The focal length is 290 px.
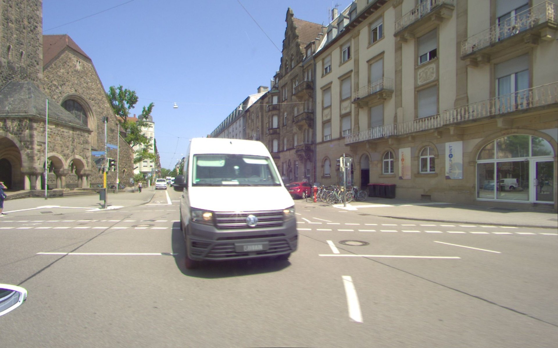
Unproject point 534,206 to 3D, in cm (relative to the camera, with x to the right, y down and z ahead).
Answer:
(1234, 126, 1378)

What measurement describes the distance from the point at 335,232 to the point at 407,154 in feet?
47.0

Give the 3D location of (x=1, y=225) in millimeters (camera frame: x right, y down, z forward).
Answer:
(-10312, 1650, 10587)

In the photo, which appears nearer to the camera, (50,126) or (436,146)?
(436,146)

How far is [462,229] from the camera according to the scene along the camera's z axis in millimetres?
9973

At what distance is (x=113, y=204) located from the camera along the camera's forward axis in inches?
812

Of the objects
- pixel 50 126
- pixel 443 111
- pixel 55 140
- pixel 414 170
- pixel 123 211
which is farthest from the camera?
pixel 55 140

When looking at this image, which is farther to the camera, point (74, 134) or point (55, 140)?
point (74, 134)

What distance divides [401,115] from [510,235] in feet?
45.7

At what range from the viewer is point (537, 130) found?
13.5m

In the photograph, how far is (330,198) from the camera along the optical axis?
800 inches

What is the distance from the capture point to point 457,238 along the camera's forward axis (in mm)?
8223

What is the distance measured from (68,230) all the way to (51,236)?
34.5 inches

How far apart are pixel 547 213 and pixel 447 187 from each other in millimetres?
5169

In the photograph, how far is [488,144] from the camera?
624 inches

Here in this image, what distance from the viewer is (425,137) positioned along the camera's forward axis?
19.4 m

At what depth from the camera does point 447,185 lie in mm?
17821

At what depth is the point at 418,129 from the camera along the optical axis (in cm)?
1935

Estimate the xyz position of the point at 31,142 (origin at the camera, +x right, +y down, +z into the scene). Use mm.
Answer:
(-21119, -3040, 24336)

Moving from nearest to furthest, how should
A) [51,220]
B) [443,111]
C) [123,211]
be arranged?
[51,220] < [123,211] < [443,111]

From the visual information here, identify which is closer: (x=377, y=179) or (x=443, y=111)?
(x=443, y=111)

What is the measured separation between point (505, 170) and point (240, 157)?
20.6 m

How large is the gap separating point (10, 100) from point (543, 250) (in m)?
37.2
